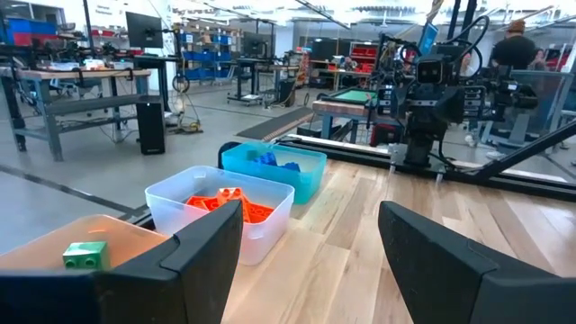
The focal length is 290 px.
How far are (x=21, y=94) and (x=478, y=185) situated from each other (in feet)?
14.442

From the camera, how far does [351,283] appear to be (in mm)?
343

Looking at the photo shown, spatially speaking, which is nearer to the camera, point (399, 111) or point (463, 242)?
point (463, 242)

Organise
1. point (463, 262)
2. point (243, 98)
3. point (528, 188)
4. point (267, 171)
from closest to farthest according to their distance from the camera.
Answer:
1. point (463, 262)
2. point (267, 171)
3. point (528, 188)
4. point (243, 98)

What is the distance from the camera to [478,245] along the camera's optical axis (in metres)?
0.073

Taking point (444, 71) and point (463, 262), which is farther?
point (444, 71)

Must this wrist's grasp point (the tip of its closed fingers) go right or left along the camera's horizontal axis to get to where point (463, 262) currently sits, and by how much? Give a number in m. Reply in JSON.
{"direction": "right", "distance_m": 0.029}

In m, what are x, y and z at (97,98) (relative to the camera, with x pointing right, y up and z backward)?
(-2.097, 0.722, -3.147)

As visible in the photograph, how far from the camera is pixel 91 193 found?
2261mm

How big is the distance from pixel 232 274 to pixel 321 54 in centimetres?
524.6

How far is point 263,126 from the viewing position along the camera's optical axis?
176.45 inches

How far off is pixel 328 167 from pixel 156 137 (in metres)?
2.933

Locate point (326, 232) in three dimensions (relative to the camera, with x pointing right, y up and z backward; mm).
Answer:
(55, -103, -444)

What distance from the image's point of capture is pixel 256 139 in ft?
12.594

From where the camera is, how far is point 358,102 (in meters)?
1.805

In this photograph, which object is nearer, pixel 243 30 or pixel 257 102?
pixel 243 30

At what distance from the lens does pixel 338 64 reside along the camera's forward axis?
4.797 meters

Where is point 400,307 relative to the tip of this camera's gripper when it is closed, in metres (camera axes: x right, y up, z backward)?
(0.110, -0.135, -0.204)

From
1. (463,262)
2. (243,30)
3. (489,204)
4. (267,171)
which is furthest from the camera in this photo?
(243,30)

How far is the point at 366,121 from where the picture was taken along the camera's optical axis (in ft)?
5.561

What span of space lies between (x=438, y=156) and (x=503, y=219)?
223 mm

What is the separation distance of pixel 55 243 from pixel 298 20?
5.303 metres

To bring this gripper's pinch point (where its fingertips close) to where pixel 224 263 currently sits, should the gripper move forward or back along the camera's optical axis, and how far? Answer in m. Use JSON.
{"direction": "back", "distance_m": 0.025}

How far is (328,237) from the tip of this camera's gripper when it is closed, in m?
0.337

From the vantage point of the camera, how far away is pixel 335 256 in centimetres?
38.9

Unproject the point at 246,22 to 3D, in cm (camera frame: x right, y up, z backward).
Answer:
(-76.0, 246.6, -501.3)

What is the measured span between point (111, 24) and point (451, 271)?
14.855 ft
